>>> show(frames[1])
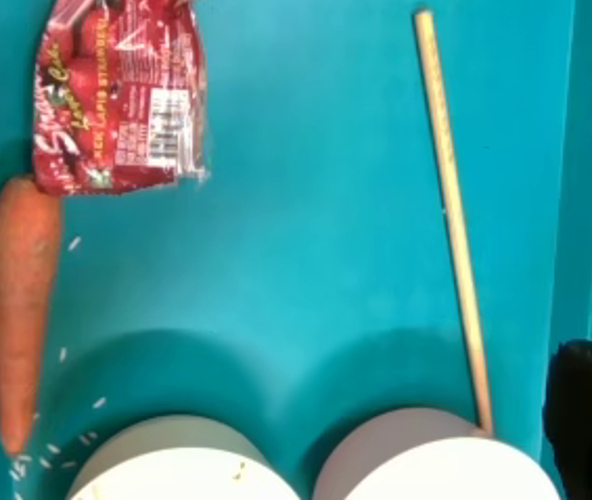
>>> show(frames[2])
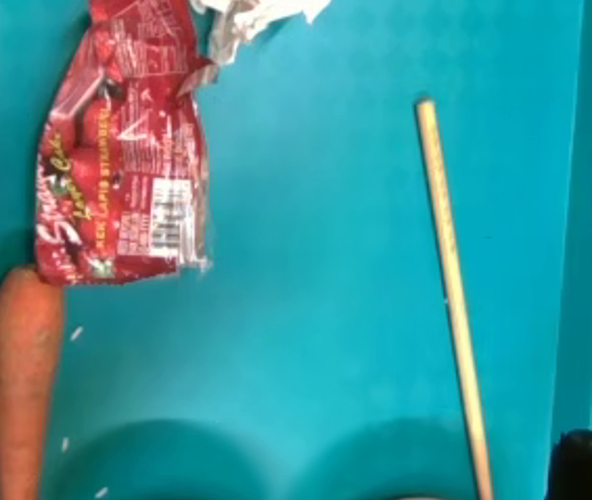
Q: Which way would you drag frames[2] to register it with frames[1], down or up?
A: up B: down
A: A
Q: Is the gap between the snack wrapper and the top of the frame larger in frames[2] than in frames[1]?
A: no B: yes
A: B
